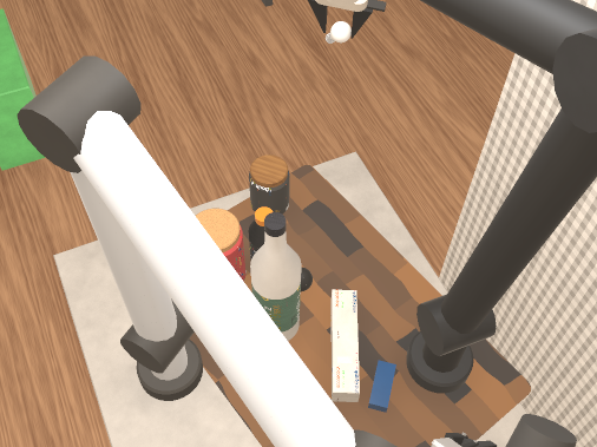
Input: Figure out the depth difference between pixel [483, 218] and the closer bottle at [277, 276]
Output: 75.5 centimeters
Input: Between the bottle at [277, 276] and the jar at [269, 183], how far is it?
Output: 26.7 centimeters
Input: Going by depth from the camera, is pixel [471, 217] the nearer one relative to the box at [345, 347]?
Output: no
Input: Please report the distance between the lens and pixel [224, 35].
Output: 286.2 centimeters
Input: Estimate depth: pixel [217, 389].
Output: 115.4 centimeters
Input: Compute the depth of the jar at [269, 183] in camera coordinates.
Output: 126.0 centimeters
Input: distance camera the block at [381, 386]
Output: 114.0 centimeters
